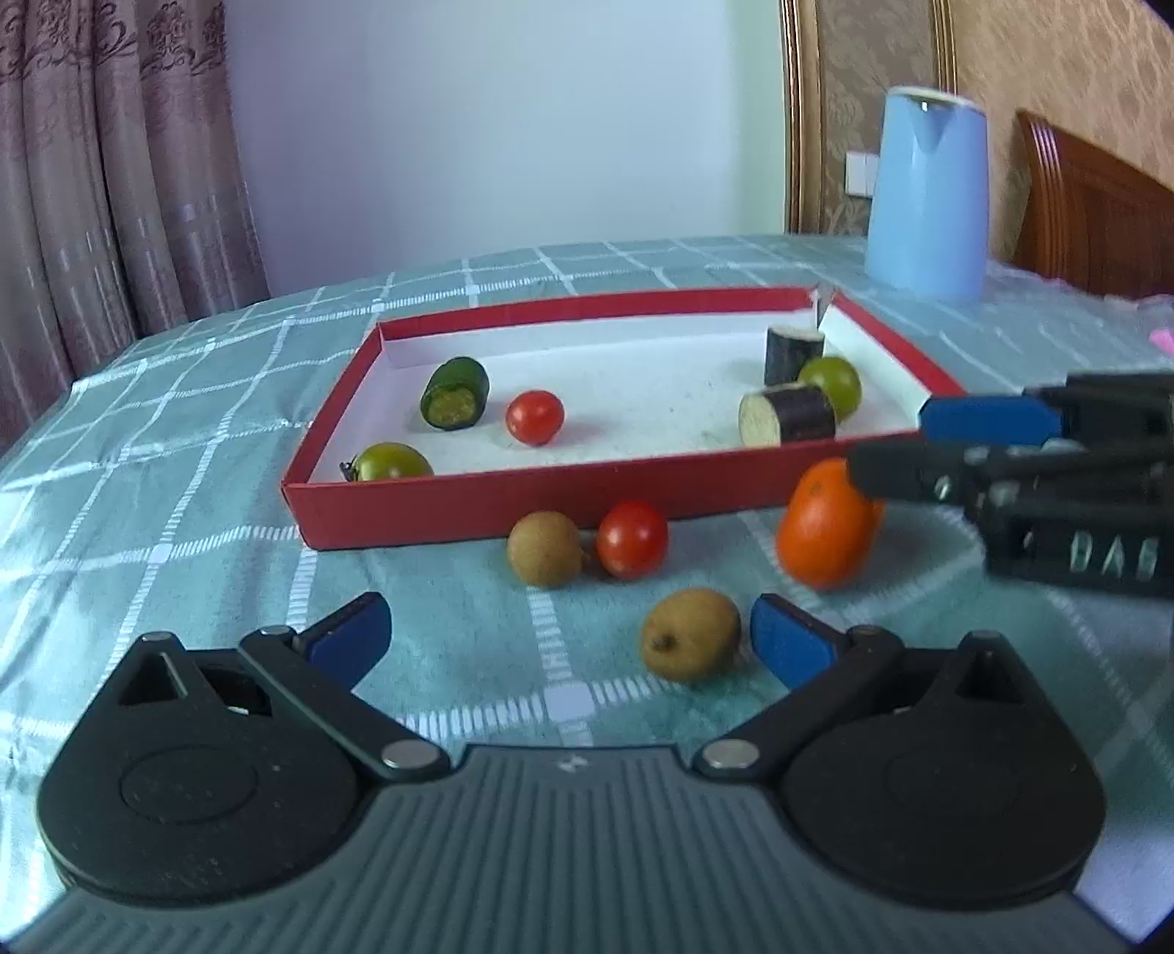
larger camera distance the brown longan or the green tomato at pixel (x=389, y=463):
the green tomato
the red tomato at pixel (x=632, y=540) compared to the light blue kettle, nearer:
the red tomato
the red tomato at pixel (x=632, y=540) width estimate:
2.5 cm
